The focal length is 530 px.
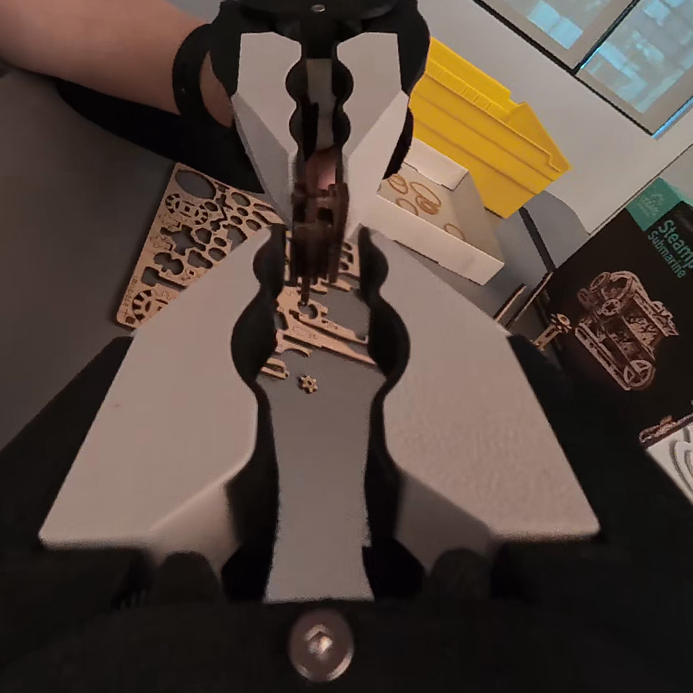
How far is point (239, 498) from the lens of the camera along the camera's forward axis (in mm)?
73

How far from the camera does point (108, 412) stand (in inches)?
3.15

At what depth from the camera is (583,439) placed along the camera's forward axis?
79 millimetres

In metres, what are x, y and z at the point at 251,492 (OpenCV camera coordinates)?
(-0.013, 0.019, 0.075)

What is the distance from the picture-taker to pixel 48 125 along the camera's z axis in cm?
32.6

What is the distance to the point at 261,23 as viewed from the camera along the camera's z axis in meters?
0.208

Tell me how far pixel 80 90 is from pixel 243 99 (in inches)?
9.77

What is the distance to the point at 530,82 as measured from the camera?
2.842m

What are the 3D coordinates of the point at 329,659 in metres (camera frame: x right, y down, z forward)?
(-0.002, 0.030, 0.058)

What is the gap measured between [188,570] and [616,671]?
4.3 centimetres

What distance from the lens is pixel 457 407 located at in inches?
3.24

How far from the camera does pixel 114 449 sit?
76 mm

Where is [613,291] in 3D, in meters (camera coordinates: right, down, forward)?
(0.242, -0.054, 0.493)

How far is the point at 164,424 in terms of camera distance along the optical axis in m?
0.079
